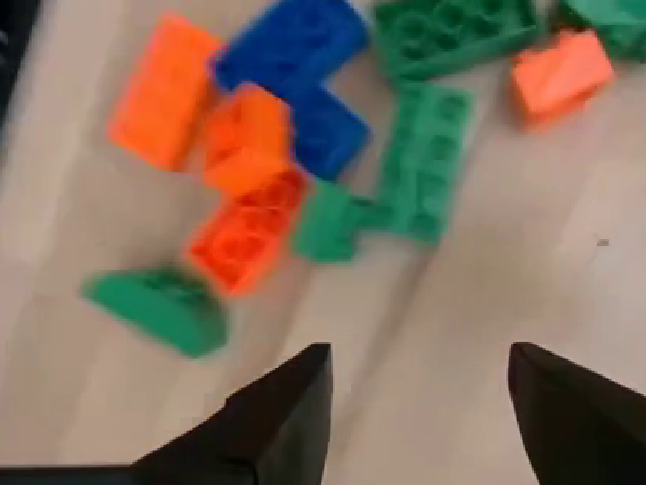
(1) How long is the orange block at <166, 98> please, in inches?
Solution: 2.6 in.
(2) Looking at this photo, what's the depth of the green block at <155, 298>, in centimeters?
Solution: 22.5 cm.
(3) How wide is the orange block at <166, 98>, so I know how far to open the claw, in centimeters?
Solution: 3.7 cm.
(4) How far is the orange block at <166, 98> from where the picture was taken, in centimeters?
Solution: 22.9 cm.
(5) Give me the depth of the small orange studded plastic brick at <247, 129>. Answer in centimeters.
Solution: 19.3 cm.
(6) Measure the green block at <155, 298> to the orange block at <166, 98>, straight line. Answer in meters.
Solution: 0.093 m.
